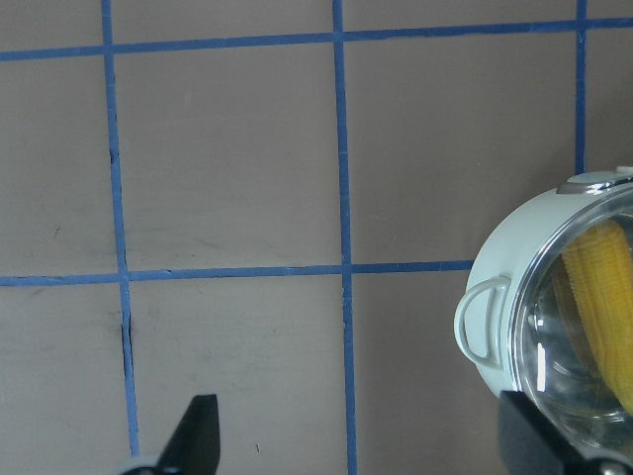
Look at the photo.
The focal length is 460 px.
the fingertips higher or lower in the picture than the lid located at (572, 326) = lower
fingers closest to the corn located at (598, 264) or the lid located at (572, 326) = corn
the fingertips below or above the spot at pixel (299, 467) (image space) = above
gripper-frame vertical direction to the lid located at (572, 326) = down
